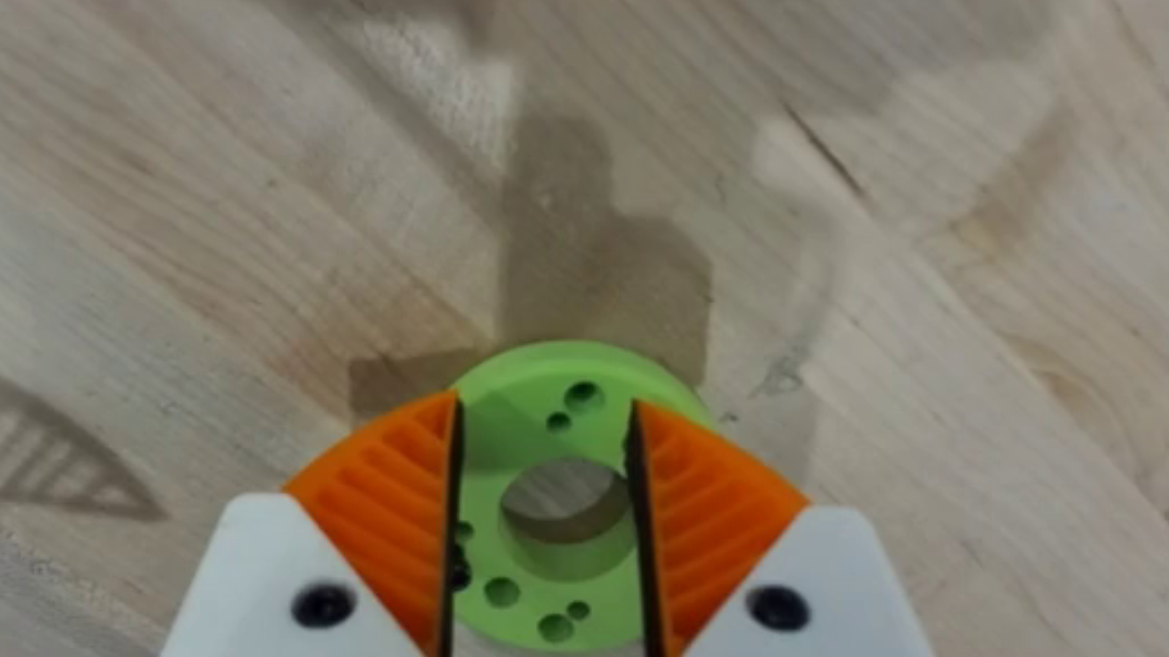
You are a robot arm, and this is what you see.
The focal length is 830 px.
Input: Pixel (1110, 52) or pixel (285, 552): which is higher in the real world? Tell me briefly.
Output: It's pixel (285, 552).
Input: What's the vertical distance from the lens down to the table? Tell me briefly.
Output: It's 20.7 cm up.
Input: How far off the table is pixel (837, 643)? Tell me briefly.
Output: Its height is 12.8 cm.
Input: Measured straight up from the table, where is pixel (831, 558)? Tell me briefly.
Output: It's 11.2 cm up.
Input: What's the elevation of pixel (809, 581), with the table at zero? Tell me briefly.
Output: Its height is 11.7 cm.
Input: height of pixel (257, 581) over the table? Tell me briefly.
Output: It's 11.2 cm up.
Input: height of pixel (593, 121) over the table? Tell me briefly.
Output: It's 0.0 cm up.
